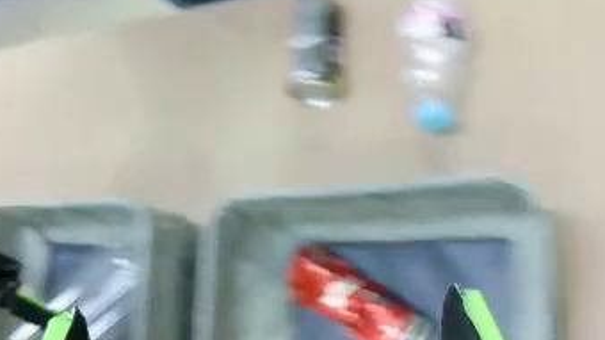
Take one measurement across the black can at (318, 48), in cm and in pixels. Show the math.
Actual span ~ 5.3 cm
Endpoints: (292, 48), (342, 48)
Span in the image = 342 - 292 = 50 px
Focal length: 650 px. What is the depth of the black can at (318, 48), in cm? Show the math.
Distance from the camera = focal length * actual span / span in the image = 650 * 5.3 / 50 = 68.9 cm
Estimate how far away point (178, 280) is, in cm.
64.3
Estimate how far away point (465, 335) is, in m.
0.12
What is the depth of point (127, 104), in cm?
84.5
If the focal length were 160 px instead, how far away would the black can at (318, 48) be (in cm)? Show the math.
Distance from the camera = focal length * actual span / span in the image = 160 * 5.3 / 50 = 17.0 cm
